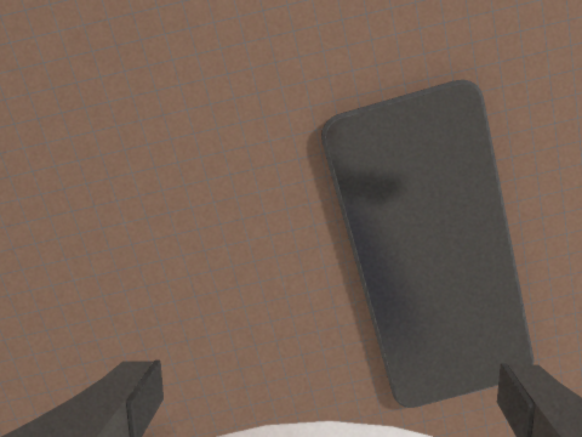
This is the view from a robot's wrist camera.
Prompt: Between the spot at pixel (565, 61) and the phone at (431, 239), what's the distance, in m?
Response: 0.097 m

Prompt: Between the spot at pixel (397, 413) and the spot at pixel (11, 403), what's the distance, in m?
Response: 0.193 m

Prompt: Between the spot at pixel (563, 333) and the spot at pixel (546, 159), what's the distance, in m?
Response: 0.088 m

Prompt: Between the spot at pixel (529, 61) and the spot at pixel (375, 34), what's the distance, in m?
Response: 0.068 m

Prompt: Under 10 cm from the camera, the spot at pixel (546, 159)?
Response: no

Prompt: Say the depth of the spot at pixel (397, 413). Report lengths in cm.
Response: 23.9 cm

